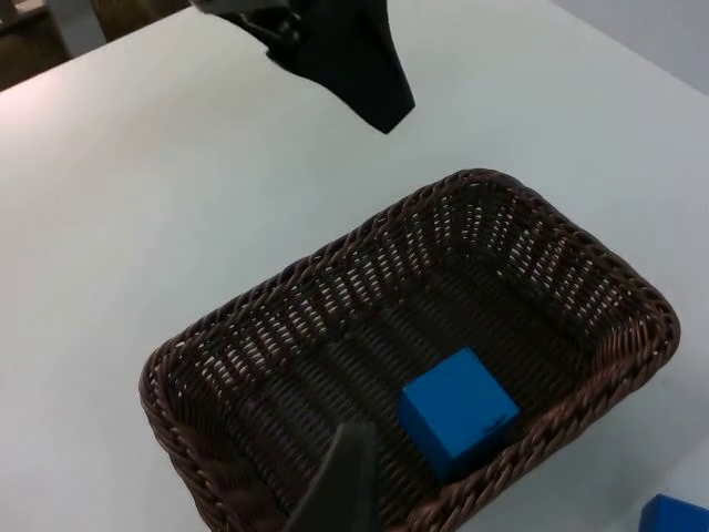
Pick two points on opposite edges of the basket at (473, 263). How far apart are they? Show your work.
Real span ≈ 29.5 cm
Opposite edges: (195, 501), (613, 254)
Apparent span = √((613 - 195)² + (501 - 254)²) = 486 px
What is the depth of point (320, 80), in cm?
28.7
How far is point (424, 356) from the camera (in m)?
0.470
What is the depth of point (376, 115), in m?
0.315
